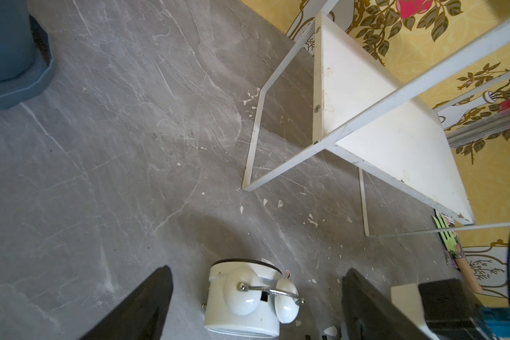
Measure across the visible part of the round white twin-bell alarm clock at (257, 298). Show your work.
Real size ~ 8.8 cm
Edges: (208, 293), (301, 304)
Size in the image = sqrt((301 - 208)**2 + (304 - 293)**2) = 94 px
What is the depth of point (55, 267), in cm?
18.0
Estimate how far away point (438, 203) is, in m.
0.24
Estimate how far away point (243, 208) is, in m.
0.29
